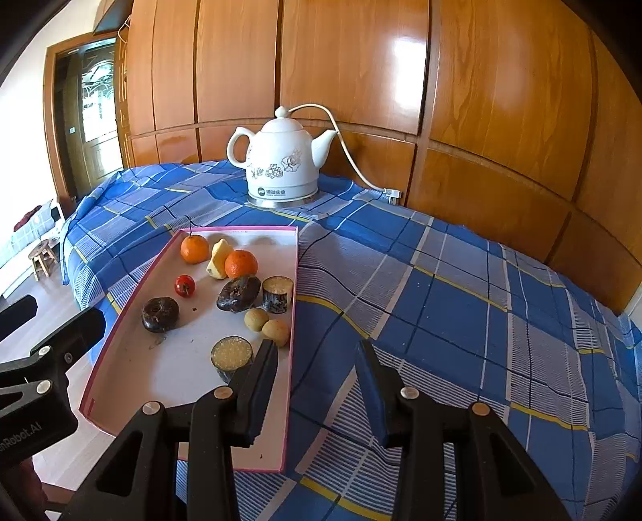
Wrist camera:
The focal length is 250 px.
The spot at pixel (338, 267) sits 32.6 cm from the camera.
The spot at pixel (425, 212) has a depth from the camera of 51.8 cm.
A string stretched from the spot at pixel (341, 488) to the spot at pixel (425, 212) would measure 55.0 cm.
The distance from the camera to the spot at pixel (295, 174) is 42.6 cm.
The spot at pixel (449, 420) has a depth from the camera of 6.4 cm.
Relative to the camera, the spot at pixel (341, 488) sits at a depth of 12.8 cm.
